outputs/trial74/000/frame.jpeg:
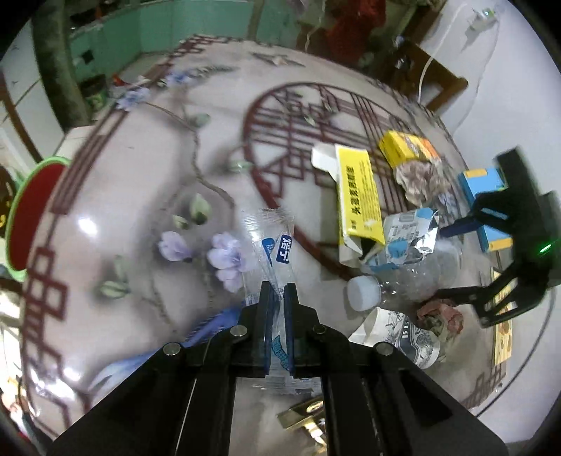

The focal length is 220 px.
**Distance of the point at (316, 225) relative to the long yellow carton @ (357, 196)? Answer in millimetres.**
54

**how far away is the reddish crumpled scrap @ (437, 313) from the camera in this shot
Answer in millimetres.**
166

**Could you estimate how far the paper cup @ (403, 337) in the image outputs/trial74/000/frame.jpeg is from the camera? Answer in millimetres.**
161

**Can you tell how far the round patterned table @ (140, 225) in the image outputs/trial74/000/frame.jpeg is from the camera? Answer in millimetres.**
172

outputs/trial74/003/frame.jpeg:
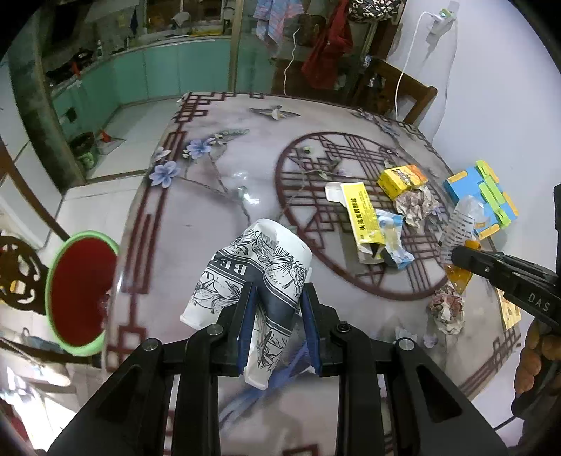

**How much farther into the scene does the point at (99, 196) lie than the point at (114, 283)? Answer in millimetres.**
903

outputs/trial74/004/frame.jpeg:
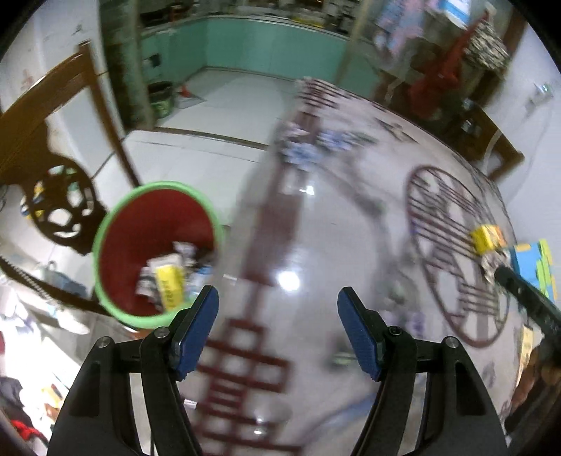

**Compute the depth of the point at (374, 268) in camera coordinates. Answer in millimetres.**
249

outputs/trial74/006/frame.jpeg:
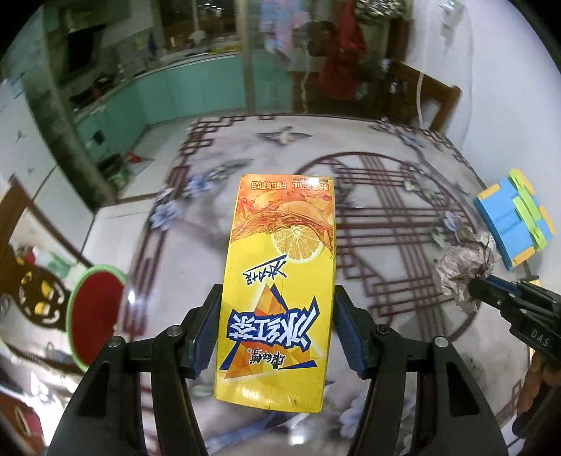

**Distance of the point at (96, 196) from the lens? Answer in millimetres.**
1324

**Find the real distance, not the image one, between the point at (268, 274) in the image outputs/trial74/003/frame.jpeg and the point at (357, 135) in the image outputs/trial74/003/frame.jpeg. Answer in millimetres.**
542

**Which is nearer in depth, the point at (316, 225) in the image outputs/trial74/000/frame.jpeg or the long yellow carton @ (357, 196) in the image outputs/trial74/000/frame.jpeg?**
long yellow carton @ (357, 196) in the image outputs/trial74/000/frame.jpeg

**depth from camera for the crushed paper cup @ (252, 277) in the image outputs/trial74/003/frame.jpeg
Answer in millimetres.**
113

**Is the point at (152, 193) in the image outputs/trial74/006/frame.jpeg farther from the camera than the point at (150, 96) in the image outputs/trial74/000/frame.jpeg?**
Yes

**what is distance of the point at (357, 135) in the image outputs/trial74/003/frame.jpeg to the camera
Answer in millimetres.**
514

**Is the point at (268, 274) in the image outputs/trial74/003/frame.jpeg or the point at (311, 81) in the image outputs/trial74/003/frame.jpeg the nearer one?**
point at (268, 274) in the image outputs/trial74/003/frame.jpeg

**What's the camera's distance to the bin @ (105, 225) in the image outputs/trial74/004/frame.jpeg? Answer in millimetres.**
292

